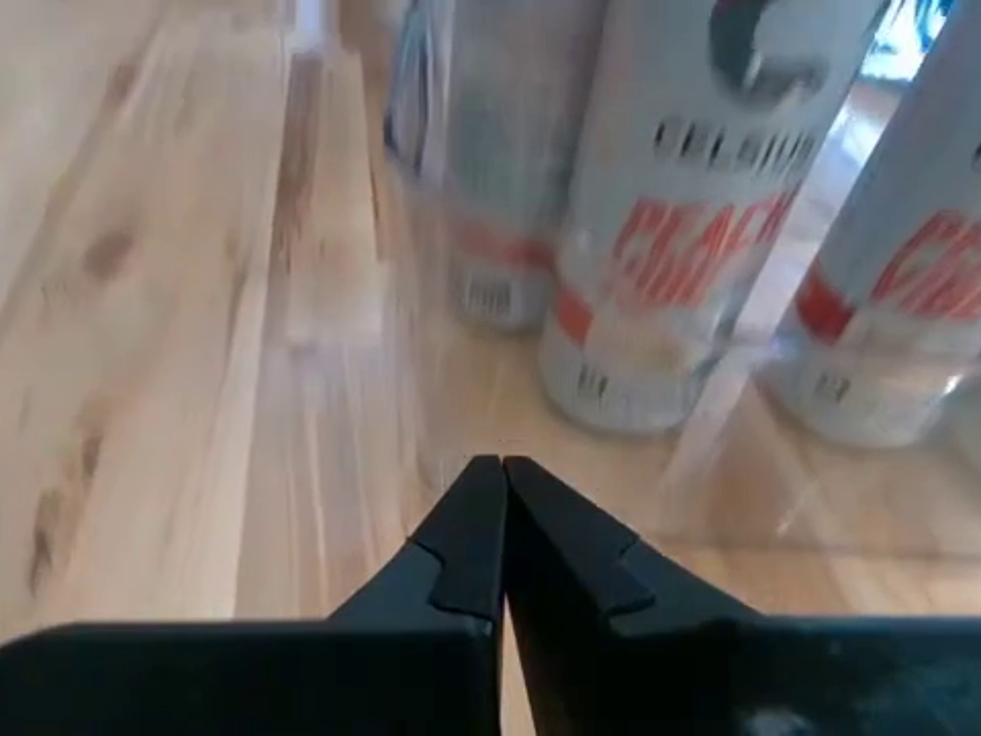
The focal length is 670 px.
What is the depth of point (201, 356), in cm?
23.1
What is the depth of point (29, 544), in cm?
17.6
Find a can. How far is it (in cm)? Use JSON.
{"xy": [726, 72], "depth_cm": 13.4}
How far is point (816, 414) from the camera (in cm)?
21.7
